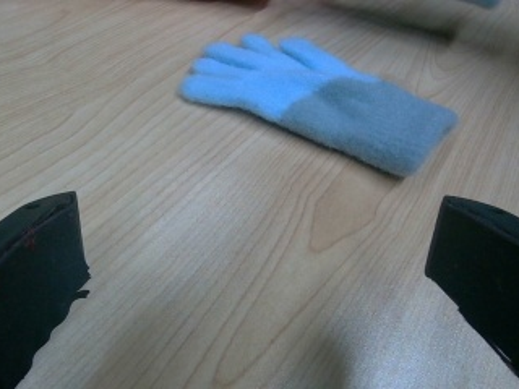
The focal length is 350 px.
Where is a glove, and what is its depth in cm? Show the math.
Position in the image: (289, 85)
Edge pixels: (205, 55), (440, 140)
Size in the image = √((440 - 205)² + (140 - 55)²) = 250 px
Real size ≈ 12.8 cm
Distance = focal length · real size / size in the image = 350 · 12.8 / 250 = 17.9 cm
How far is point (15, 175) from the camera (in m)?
0.144
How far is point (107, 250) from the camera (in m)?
0.125
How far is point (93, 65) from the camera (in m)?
0.198
